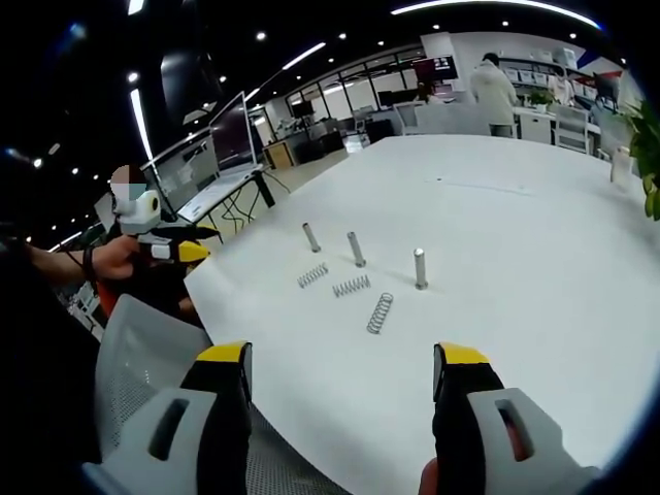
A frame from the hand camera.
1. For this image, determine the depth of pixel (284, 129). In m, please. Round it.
4.7 metres.
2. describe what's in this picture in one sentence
A fisheye view of a white table in an open office, with three upright metal pins and three coil springs on it, two yellow-tipped gripper jaws in the foreground, and a person at left holding a similar gripper.
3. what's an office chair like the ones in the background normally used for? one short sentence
It's used for sitting on, usually at a desk.
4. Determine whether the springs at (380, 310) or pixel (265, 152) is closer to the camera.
The springs at (380, 310).
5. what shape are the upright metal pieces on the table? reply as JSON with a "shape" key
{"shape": "cylindrical"}
